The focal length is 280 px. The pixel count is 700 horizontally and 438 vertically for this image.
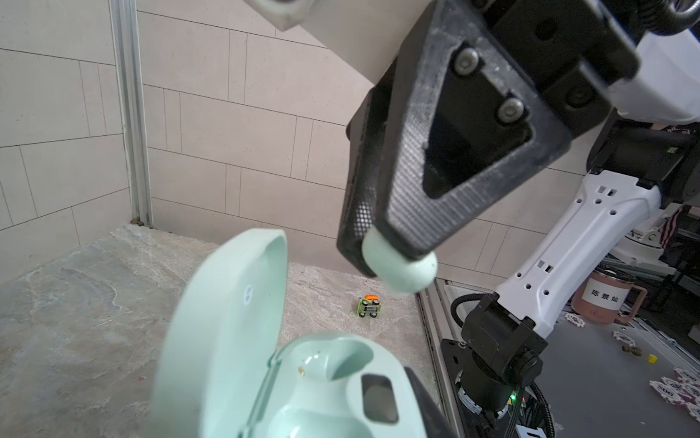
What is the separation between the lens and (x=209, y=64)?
1.935 feet

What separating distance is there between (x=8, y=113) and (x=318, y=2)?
0.604 meters

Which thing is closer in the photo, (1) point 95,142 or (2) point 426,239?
(2) point 426,239

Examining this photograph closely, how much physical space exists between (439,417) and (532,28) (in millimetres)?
117

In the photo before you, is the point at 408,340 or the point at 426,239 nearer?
the point at 426,239

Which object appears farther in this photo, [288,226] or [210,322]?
[288,226]

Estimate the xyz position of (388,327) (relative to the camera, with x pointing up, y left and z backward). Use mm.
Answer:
(-193, -71, -532)

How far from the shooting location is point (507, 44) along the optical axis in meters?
0.104

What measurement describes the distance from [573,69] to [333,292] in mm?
538

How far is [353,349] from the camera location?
84mm

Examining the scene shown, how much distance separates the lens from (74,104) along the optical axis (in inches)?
19.93

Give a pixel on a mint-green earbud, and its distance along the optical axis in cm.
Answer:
(402,270), 7.6 cm

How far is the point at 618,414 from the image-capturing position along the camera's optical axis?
0.462m

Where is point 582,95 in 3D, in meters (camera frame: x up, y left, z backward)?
(0.040, -0.080, -0.102)

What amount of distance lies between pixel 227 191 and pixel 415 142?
2.265 feet

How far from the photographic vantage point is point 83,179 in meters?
0.550

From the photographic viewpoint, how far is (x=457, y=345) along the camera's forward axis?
0.501m

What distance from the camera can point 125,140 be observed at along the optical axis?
0.629m
